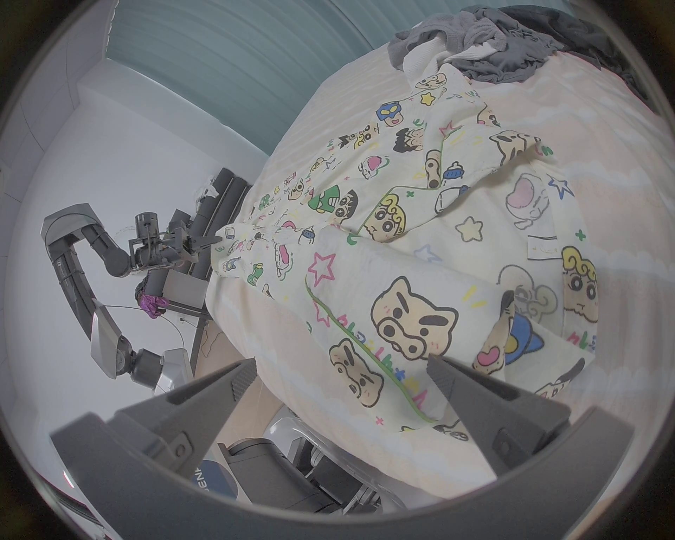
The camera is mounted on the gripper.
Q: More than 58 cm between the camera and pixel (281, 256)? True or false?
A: false
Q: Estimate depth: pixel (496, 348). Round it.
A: 7 cm
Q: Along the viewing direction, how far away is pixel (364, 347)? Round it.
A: 11 cm
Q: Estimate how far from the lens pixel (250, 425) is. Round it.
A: 86 cm
